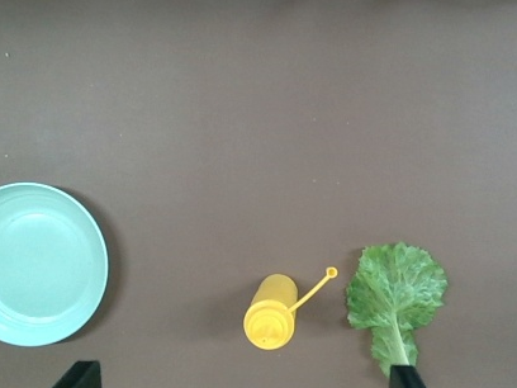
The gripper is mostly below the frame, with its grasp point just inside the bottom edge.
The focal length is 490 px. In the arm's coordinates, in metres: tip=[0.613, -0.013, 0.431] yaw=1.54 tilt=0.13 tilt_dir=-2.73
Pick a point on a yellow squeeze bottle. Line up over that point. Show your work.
Yellow squeeze bottle: at (269, 322)
Where the gripper would land: (290, 246)
Error right in the image ≈ -0.015 m
Error up in the image ≈ -0.054 m
Image right, in the arm's axes = (cos(yaw), sin(yaw)) = (cos(1.54), sin(1.54)) = (0.031, 1.000)
Image up, in the arm's axes = (-sin(yaw), cos(yaw)) = (-1.000, 0.031)
Move = error right * image right + error up * image up = -0.015 * (0.031, 1.000) + (-0.054) * (-1.000, 0.031) = (0.054, -0.017) m
New position = tip + move = (0.613, -0.013) + (0.054, -0.017) = (0.667, -0.030) m
Length of the move = sqrt(0.054^2 + (-0.017)^2) = 0.057 m
Lined up to begin with (within 0.02 m)? 0.057 >= 0.02, so no
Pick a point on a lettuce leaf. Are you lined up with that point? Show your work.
Lettuce leaf: at (395, 291)
Where the gripper would land: (290, 246)
Error right in the image ≈ 0.124 m
Error up in the image ≈ -0.051 m
Image right, in the arm's axes = (cos(yaw), sin(yaw)) = (cos(1.54), sin(1.54)) = (0.031, 1.000)
Image up, in the arm's axes = (-sin(yaw), cos(yaw)) = (-1.000, 0.031)
Move = error right * image right + error up * image up = 0.124 * (0.031, 1.000) + (-0.051) * (-1.000, 0.031) = (0.055, 0.122) m
New position = tip + move = (0.613, -0.013) + (0.055, 0.122) = (0.668, 0.109) m
Length of the move = sqrt(0.055^2 + 0.122^2) = 0.134 m
Lined up (within 0.02 m)? 0.134 >= 0.02, so no
